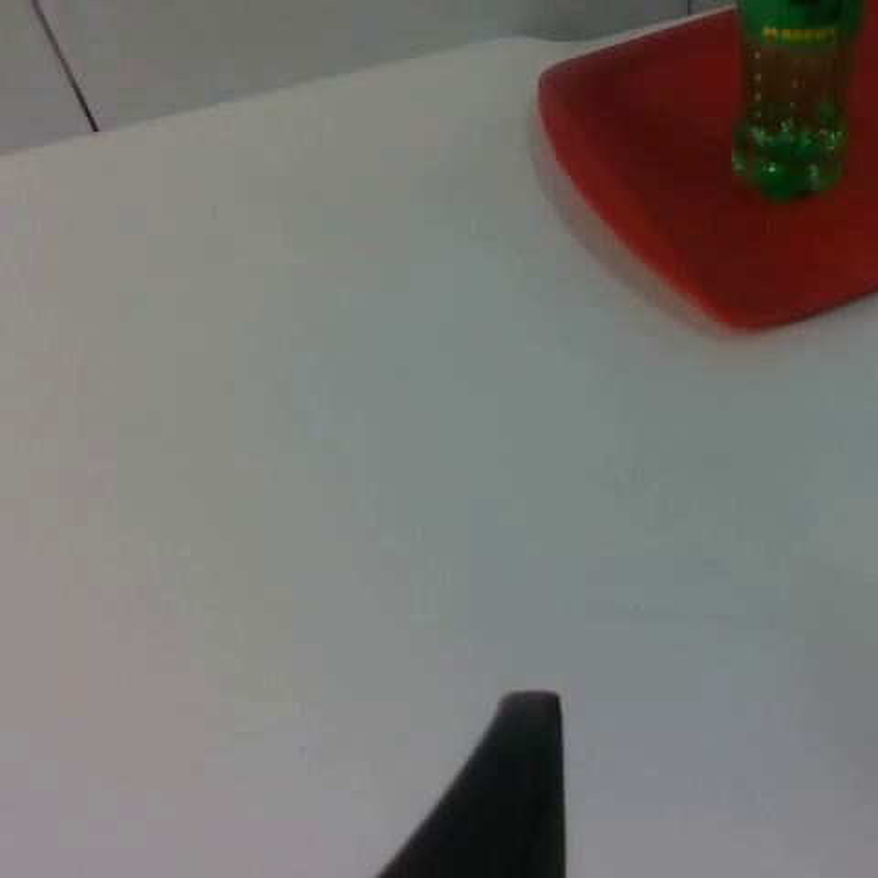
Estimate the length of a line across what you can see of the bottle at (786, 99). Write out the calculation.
True size ≈ 5.3 cm
Opposite edges: (740, 98), (845, 101)
Size in the image = √((845 − 740)² + (101 − 98)²) = 105 px
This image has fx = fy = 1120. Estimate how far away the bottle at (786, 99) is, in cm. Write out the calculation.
Depth = focal length × true size ÷ size in the image = 1120 × 5.3 ÷ 105 = 56.5 cm
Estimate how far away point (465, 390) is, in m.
0.55
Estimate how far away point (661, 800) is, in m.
0.41
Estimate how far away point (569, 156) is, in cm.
62.9
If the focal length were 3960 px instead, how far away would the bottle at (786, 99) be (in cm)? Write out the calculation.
Depth = focal length × true size ÷ size in the image = 3960 × 5.3 ÷ 105 = 199.9 cm
